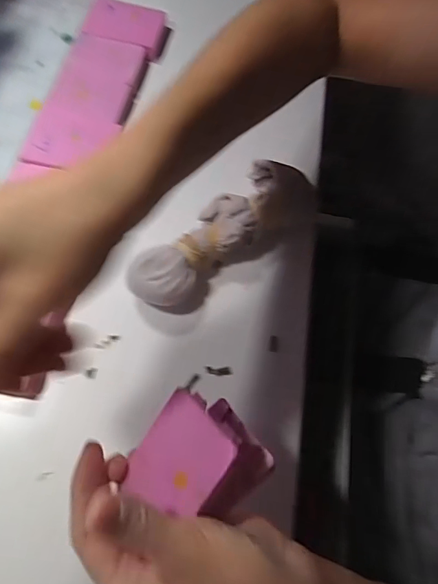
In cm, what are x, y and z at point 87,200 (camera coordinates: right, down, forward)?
(-4.8, -3.3, 14.9)

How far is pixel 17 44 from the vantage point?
0.40 m

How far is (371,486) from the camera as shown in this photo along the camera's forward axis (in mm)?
455

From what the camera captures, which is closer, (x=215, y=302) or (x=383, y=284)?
(x=215, y=302)

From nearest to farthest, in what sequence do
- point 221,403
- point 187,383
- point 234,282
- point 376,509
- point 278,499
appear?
point 221,403, point 278,499, point 187,383, point 234,282, point 376,509

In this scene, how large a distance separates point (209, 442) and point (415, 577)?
348 millimetres

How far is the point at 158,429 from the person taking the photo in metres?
0.22

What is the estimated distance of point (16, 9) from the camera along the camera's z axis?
0.42m

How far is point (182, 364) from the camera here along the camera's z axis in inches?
12.61

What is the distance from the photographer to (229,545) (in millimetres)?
196

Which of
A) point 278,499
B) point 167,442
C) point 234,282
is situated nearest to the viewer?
point 167,442

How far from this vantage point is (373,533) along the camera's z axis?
438 millimetres

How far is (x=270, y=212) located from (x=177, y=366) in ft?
0.46

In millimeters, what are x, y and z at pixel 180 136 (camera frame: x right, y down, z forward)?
(-17, -68, 181)

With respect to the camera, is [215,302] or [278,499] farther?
[215,302]

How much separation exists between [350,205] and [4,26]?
1.626ft

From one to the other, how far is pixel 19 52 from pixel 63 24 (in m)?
0.06

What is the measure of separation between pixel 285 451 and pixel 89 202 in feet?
0.75

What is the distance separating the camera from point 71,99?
366 mm

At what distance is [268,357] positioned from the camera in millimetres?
330

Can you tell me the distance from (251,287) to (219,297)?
0.03 metres

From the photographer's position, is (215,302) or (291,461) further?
(215,302)

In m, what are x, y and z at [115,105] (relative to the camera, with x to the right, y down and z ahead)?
(-0.096, -0.174, 0.377)
